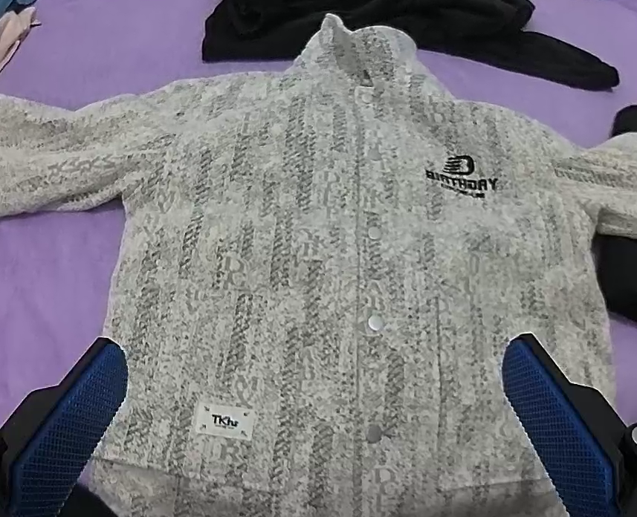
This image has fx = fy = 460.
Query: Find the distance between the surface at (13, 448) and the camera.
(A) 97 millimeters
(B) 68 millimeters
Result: B
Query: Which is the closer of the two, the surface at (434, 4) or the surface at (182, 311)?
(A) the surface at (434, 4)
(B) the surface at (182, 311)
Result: B
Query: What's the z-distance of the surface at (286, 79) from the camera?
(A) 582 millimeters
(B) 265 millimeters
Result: A
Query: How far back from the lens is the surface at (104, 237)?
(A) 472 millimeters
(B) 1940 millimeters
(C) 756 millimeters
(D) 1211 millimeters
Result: A
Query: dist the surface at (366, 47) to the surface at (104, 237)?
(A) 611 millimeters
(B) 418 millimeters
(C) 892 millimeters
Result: B
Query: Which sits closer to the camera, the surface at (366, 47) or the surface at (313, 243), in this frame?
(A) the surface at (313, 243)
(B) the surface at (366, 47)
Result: A
